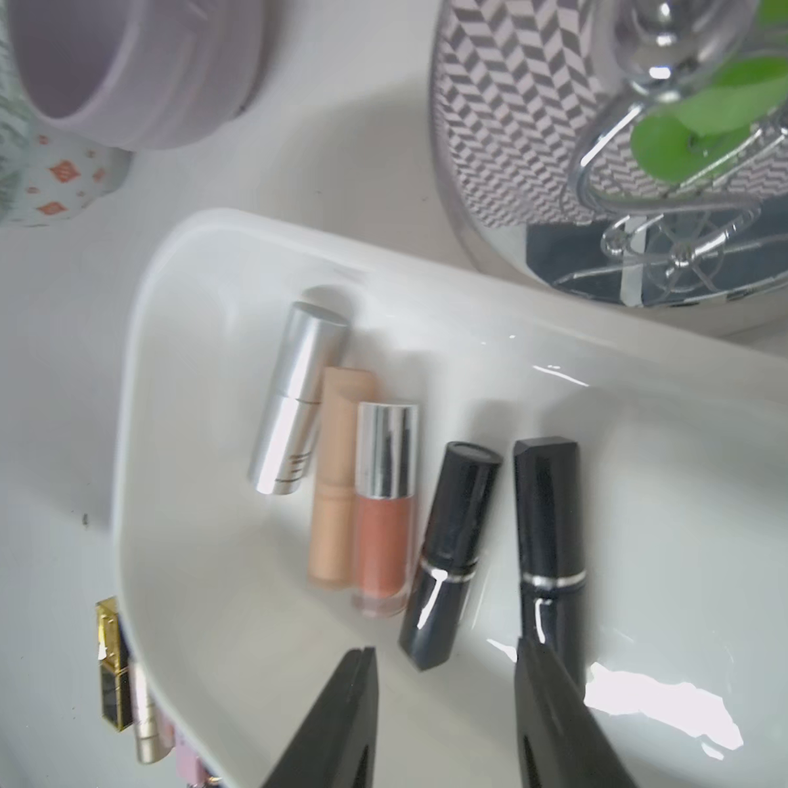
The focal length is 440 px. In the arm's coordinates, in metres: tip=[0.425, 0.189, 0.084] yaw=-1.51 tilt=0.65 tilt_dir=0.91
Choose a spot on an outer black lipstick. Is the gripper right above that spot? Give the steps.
Outer black lipstick: at (546, 517)
Spot straight below the gripper: (511, 582)
Offset right in the picture ≈ 0.011 m
Offset up in the picture ≈ 0.021 m
Picture right, in the arm's axes = (cos(yaw), sin(yaw)) = (cos(-1.51), sin(-1.51)) = (0.061, -0.998)
Picture up, in the arm's axes = (-sin(yaw), cos(yaw)) = (0.998, 0.061)
Move = offset right * picture right + offset up * picture up = 0.011 * (0.061, -0.998) + 0.021 * (0.998, 0.061) = (0.022, -0.010) m
Target = tip + move = (0.425, 0.189) + (0.022, -0.010) = (0.447, 0.179) m
Distance to move = sqrt(0.022^2 + (-0.010)^2) = 0.024 m
Lined up (within 0.02 m)? 0.024 >= 0.02, so no
